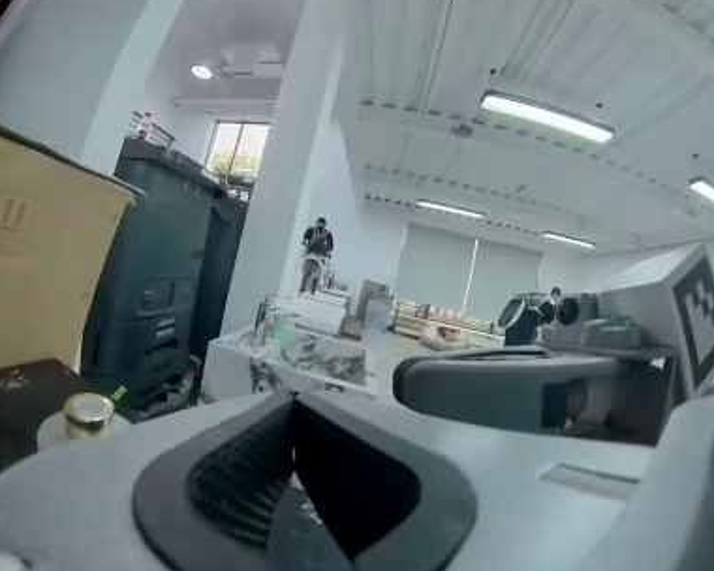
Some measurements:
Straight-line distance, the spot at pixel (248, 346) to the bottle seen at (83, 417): 80.1 centimetres.
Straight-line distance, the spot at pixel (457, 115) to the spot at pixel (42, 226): 332.3 centimetres.
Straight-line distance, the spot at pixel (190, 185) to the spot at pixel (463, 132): 247.1 centimetres.
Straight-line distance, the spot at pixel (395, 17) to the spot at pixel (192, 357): 260.0 centimetres.
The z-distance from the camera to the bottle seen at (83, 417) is 11.1 centimetres.
